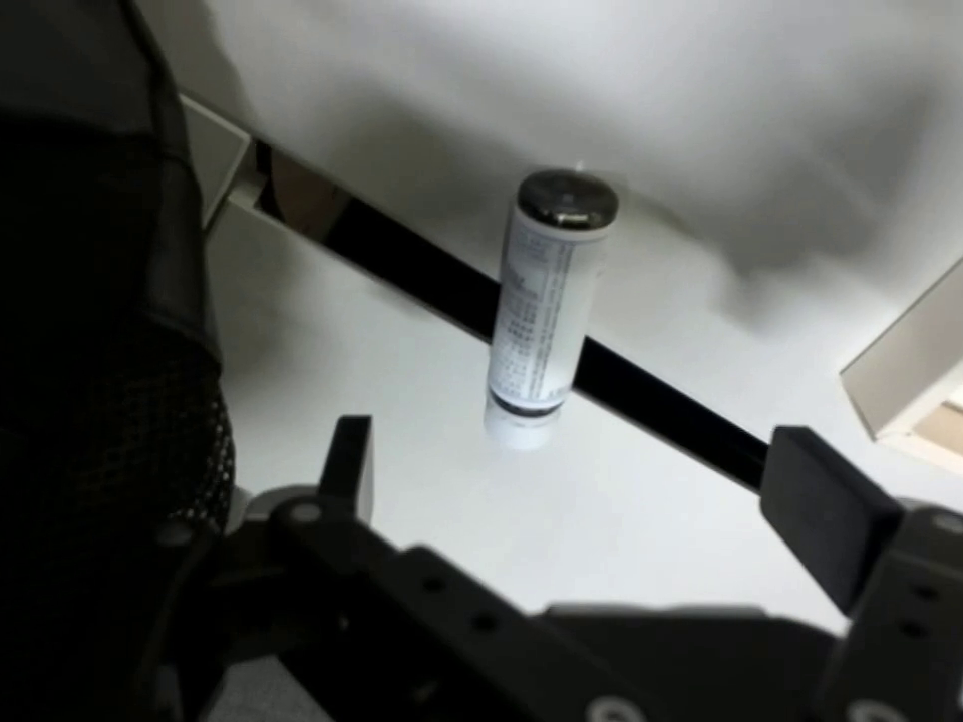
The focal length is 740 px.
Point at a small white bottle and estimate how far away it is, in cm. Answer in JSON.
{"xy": [567, 202], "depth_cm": 17.2}
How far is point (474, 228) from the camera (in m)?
0.192
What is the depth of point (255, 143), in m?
0.180
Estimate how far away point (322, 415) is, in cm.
24.0
